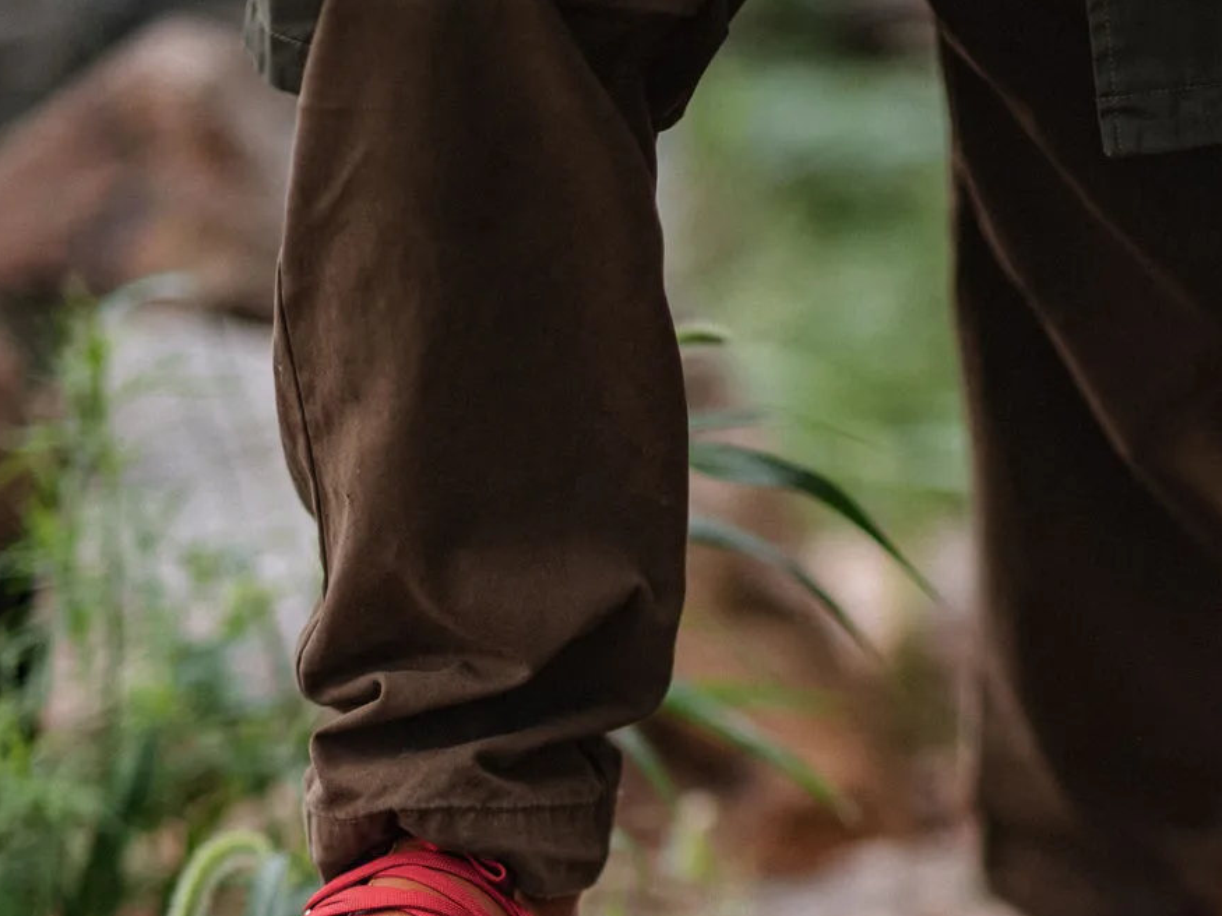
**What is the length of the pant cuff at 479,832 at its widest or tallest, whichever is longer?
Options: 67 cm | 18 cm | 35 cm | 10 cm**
18 cm

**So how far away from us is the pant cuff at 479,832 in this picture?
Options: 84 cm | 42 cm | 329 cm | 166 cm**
166 cm

